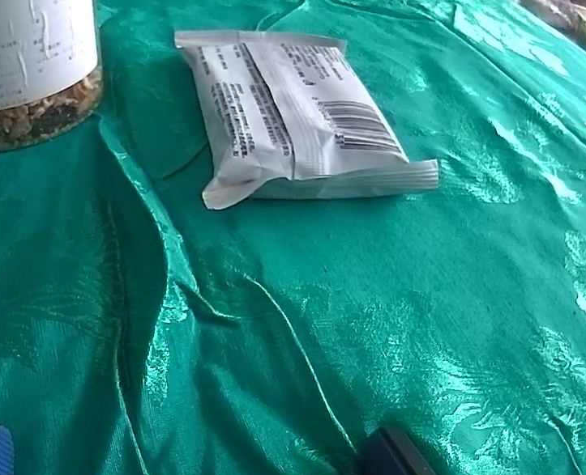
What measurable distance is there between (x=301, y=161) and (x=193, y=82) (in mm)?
78

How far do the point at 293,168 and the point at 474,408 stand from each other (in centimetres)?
9.6

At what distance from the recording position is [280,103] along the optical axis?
0.199m

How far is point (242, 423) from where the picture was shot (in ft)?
0.363

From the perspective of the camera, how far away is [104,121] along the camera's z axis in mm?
189

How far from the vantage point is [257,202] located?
166 millimetres

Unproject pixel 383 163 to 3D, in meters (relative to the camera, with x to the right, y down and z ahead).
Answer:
(0.034, -0.027, 0.180)

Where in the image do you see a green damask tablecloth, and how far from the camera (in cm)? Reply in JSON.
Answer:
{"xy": [433, 246], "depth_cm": 16.4}

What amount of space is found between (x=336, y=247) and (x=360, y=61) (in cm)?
14.0

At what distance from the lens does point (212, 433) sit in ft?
0.355

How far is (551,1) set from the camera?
682 mm

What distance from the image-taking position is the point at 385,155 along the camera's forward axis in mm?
184

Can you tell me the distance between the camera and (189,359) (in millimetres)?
120

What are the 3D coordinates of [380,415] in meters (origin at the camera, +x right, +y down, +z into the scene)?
(0.023, 0.043, 0.118)

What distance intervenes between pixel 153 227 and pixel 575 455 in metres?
0.145

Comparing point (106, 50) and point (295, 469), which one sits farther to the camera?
point (106, 50)

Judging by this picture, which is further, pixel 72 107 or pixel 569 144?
pixel 569 144

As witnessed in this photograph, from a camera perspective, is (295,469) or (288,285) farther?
(288,285)
